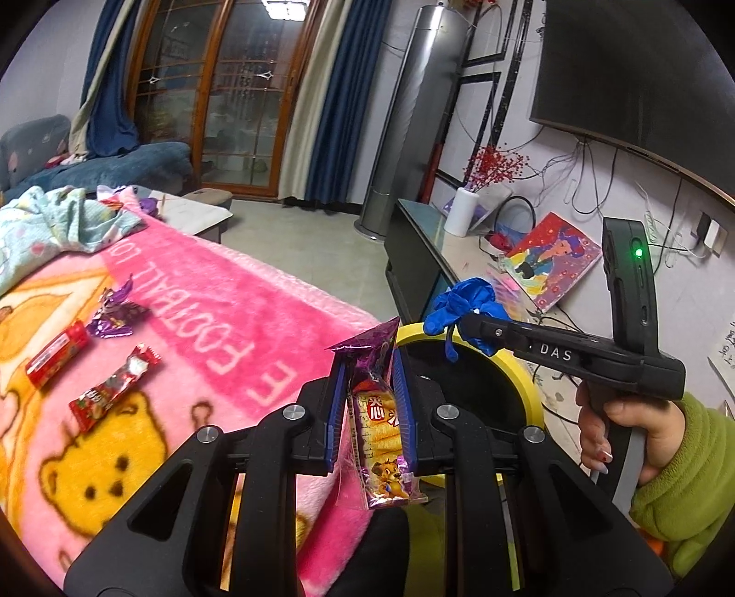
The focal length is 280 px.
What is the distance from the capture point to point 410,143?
1659 mm

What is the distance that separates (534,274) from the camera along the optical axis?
83.4 centimetres

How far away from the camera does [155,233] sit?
39.3 cm

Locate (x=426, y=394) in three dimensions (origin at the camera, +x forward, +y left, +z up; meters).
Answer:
(0.089, -0.020, -0.034)

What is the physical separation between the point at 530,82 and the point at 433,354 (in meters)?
1.363

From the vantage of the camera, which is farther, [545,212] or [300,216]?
[300,216]

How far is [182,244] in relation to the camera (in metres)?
0.384

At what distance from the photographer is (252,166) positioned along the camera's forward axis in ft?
7.080

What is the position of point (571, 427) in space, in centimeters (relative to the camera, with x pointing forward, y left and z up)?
(40.6, -40.6, -26.8)

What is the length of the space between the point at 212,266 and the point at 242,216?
1714 mm

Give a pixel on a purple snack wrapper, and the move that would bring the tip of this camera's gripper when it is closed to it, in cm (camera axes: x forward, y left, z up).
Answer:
(377, 427), offset (-3.5, -0.4, -1.5)

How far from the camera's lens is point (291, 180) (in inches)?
78.56

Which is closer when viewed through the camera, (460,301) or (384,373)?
(384,373)

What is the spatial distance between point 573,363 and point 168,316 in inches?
14.54

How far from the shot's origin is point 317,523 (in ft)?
0.545

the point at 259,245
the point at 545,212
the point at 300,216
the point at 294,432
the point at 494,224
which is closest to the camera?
the point at 294,432

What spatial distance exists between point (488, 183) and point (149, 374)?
1201mm

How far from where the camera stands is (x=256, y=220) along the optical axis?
1851 millimetres
